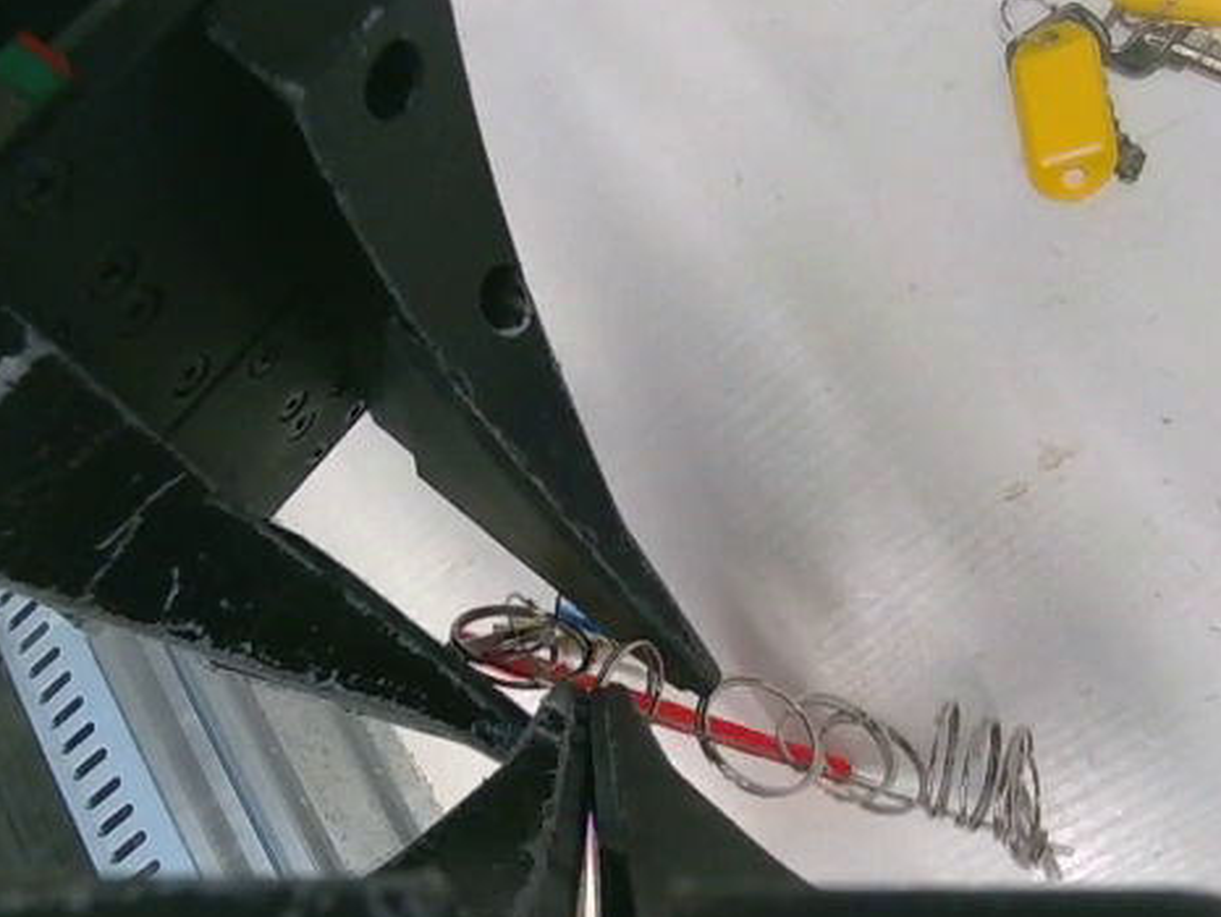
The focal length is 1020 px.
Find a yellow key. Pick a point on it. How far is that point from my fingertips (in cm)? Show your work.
Where the fingertips would meet: at (591, 704), depth ≈ 14.9 cm
Yellow key: at (1065, 119), depth ≈ 27.0 cm
Ahead = object depth − fingertip depth = 27.0 − 14.9 = 12.1 cm
Right of the fingertips ≈ 12.5 cm
Down from the fingertips ≈ -14.2 cm
Distance = √(ahead² + right² + down²) = √(12.1² + 12.5² + (-14.2)²) = 22.5 cm
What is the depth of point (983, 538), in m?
0.270
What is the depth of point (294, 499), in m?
0.343
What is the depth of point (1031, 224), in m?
0.275
